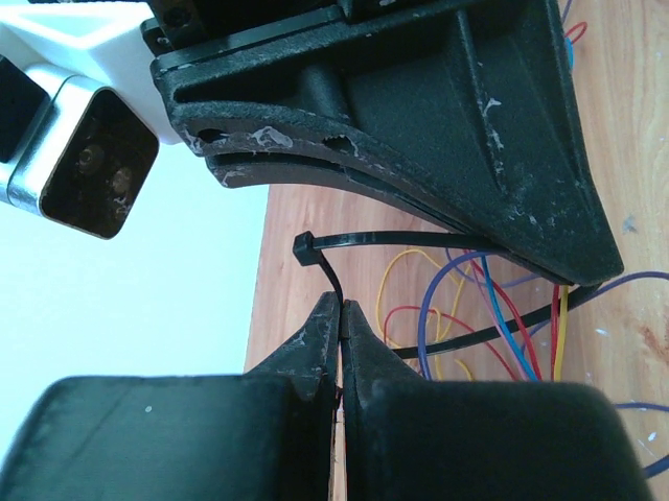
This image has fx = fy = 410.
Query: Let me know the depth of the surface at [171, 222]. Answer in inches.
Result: 23.1 inches
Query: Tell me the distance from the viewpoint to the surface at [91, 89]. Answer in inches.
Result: 4.4 inches
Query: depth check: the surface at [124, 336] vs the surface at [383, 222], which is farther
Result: the surface at [124, 336]
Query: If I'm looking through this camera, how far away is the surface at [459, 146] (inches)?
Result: 4.2 inches
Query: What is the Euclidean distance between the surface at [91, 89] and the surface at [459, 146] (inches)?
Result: 4.0 inches
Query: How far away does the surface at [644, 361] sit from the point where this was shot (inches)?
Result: 6.8 inches
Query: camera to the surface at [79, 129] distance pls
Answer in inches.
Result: 4.4 inches
